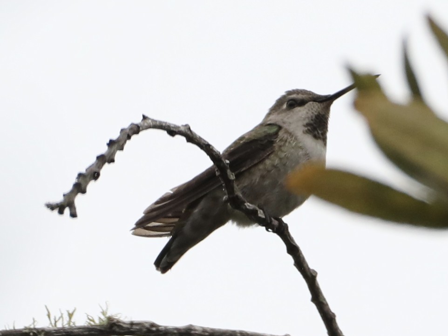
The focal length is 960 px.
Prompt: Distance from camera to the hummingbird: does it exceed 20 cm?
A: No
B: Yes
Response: B: Yes

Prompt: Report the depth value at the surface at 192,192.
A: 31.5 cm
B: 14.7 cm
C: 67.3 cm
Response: A: 31.5 cm

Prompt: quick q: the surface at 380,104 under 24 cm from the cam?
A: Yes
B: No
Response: A: Yes

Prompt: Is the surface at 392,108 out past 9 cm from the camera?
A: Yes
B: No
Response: A: Yes

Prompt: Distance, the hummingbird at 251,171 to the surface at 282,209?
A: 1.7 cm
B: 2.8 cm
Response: A: 1.7 cm

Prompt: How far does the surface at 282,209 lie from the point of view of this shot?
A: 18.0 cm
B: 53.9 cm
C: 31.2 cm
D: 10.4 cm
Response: C: 31.2 cm

